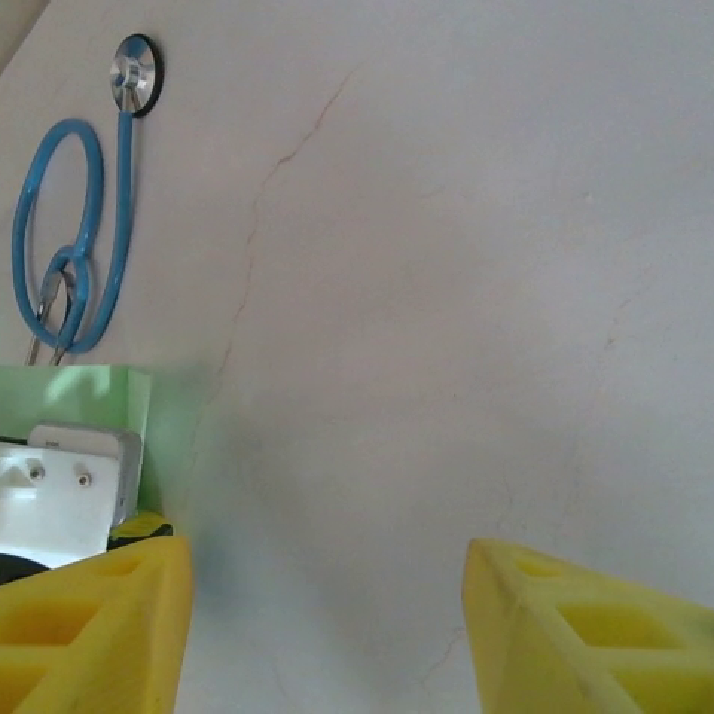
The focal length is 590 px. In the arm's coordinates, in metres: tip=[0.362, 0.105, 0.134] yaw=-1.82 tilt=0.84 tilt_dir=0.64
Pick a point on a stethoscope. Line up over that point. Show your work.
Stethoscope: pixel (139, 63)
Where the gripper would land: (576, 470)
Error right in the picture ≈ -0.239 m
Error up in the picture ≈ 0.210 m
Picture right, in the arm's axes = (cos(yaw), sin(yaw)) = (cos(-1.82), sin(-1.82)) = (-0.247, -0.969)
Picture up, in the arm's axes = (-sin(yaw), cos(yaw)) = (0.969, -0.247)
Move = error right × picture right + error up × picture up = -0.239 × (-0.247, -0.969) + 0.210 × (0.969, -0.247) = (0.263, 0.180) m
Goal = tip + move = (0.362, 0.105) + (0.263, 0.180) = (0.625, 0.285) m
Length of the move = √(0.263² + 0.180²) = 0.319 m
Lined up to begin with (within 0.02 m)? 0.319 ≥ 0.02, so no
